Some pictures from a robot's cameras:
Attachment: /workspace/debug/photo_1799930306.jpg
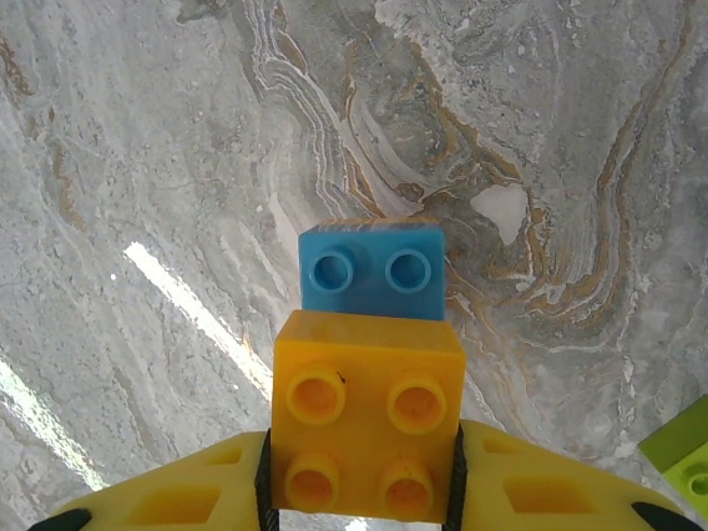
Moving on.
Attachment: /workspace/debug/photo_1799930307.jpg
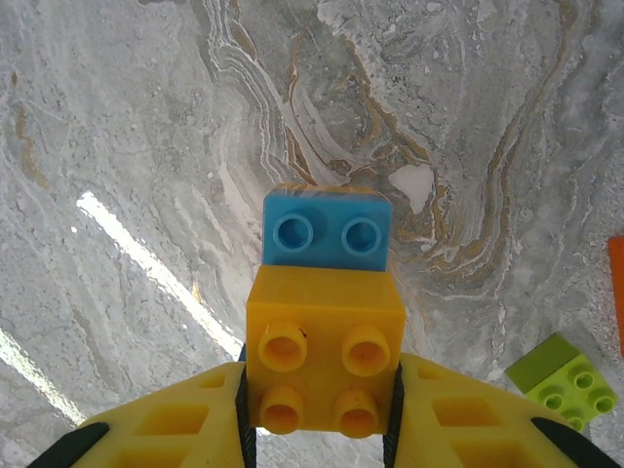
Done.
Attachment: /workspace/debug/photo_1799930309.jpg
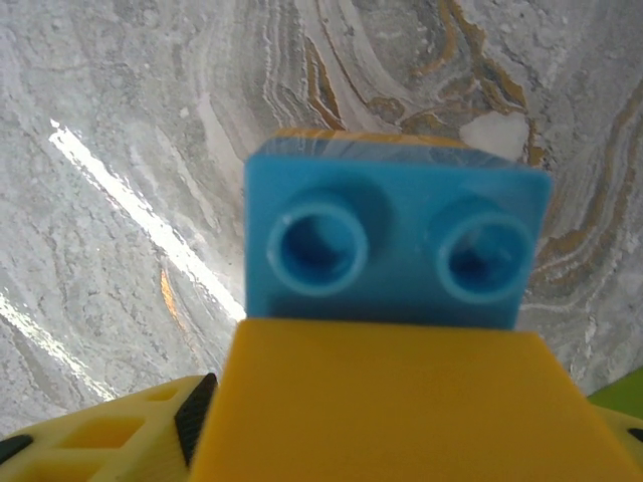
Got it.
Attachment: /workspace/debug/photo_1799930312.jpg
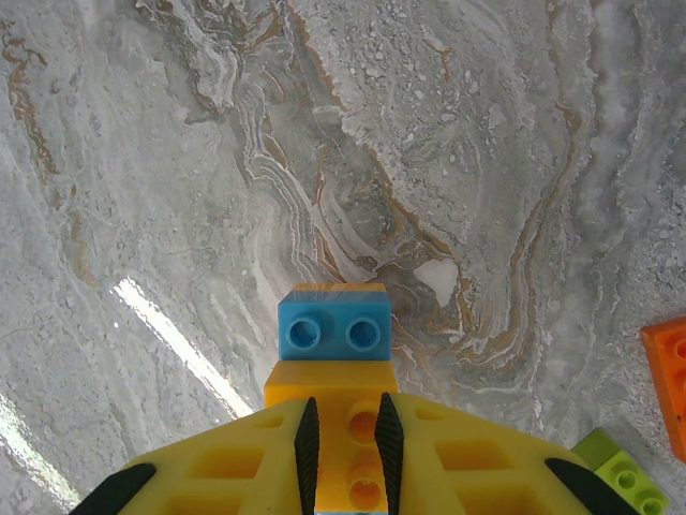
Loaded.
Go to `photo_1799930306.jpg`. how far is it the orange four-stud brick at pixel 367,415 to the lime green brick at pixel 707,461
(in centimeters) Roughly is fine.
Somewhere around 15 cm.

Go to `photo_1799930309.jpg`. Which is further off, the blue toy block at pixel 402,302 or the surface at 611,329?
It would be the surface at 611,329.

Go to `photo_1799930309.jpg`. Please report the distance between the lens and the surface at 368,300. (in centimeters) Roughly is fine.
I'd estimate 7 cm.

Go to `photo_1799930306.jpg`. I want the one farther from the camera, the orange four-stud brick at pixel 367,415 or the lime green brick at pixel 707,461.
The lime green brick, it's more distant.

